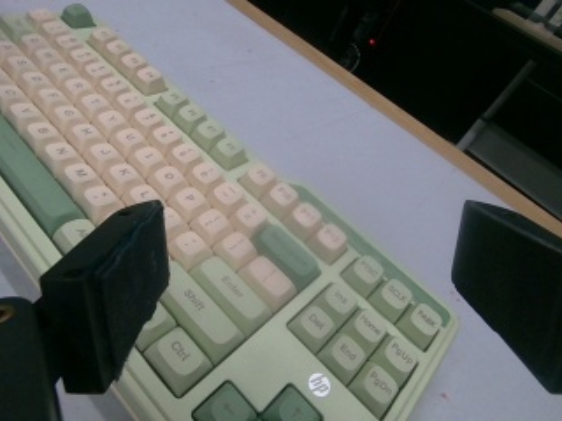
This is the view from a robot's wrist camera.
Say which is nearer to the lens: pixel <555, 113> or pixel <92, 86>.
pixel <92, 86>
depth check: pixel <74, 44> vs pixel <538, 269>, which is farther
pixel <74, 44>
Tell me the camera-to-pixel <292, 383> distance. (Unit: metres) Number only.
0.163
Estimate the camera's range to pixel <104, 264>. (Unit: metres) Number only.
0.069
